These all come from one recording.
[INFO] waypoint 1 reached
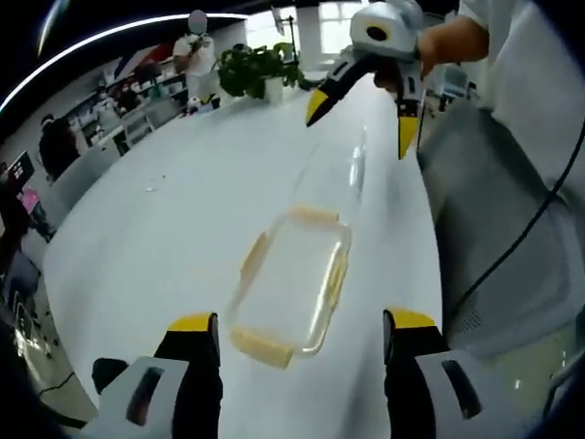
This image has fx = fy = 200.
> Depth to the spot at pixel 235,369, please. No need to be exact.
~163 mm.
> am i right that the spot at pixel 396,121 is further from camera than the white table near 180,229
Yes.
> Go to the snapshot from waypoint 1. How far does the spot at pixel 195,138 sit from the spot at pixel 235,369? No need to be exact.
~675 mm.
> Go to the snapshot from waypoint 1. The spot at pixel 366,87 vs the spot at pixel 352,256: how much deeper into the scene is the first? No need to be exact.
~657 mm.
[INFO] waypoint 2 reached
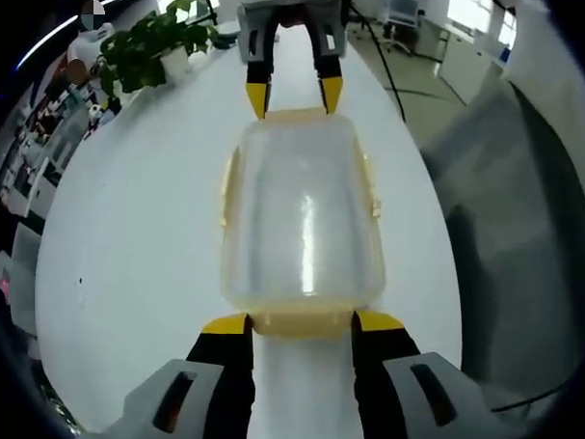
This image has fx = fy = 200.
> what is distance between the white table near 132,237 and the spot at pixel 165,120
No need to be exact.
~275 mm.
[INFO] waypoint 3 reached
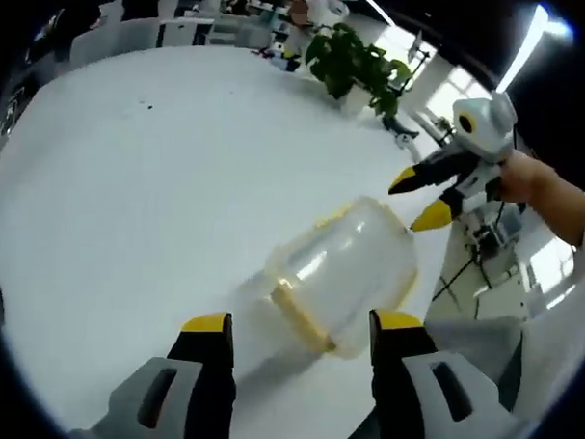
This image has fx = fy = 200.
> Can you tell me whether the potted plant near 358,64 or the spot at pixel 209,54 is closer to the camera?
The potted plant near 358,64.
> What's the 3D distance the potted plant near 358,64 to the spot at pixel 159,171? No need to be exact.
~560 mm.
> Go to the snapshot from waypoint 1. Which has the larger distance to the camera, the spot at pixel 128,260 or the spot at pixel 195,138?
The spot at pixel 195,138.
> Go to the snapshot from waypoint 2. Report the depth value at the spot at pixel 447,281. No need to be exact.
~169 mm.
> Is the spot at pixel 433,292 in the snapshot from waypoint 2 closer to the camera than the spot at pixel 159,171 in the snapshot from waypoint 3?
Yes.
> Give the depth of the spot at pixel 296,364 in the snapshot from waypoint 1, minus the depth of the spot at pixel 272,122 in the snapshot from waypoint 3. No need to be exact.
-223 mm.
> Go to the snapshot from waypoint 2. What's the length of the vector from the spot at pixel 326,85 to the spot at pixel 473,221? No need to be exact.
~240 mm.
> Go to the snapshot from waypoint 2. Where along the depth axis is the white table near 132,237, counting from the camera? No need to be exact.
~234 mm.
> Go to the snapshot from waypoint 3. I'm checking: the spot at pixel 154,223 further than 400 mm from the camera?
No.
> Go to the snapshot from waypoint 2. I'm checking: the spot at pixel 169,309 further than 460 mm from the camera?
No.
